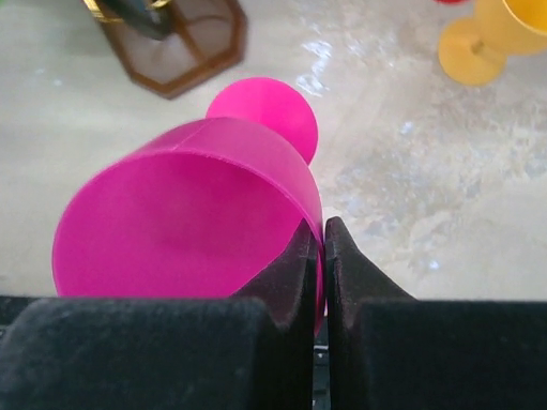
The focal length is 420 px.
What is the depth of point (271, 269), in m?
0.098
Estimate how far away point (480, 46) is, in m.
0.443
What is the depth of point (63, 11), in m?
0.442
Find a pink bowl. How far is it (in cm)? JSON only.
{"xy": [184, 218], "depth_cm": 16.9}
